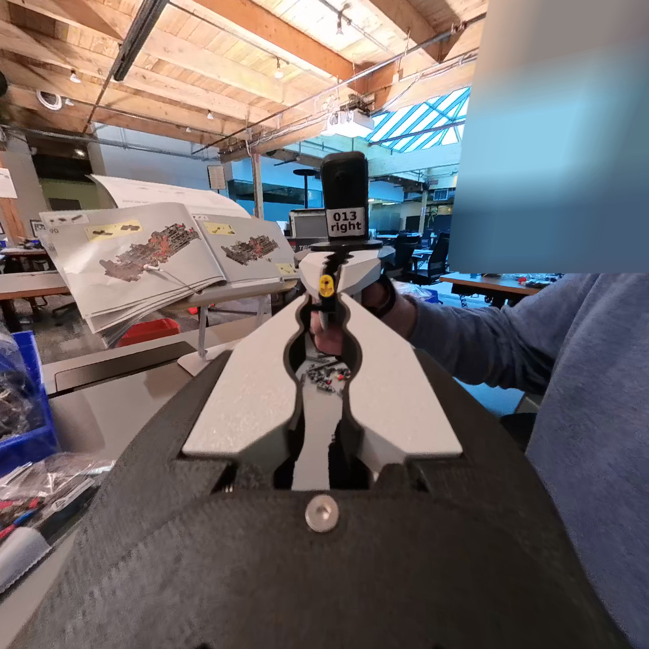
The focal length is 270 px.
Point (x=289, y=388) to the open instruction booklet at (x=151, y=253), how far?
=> Around 20.5 inches, point to point.
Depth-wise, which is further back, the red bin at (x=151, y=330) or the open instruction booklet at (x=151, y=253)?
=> That would be the red bin.
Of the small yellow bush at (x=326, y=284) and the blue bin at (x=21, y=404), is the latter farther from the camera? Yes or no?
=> yes
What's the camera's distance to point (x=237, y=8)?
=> About 118.6 inches.
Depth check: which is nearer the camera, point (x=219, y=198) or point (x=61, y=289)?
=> Point (x=219, y=198) is in front.
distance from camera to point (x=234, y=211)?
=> Looks like 26.7 inches.
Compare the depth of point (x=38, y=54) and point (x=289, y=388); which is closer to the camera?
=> Should be point (x=289, y=388).
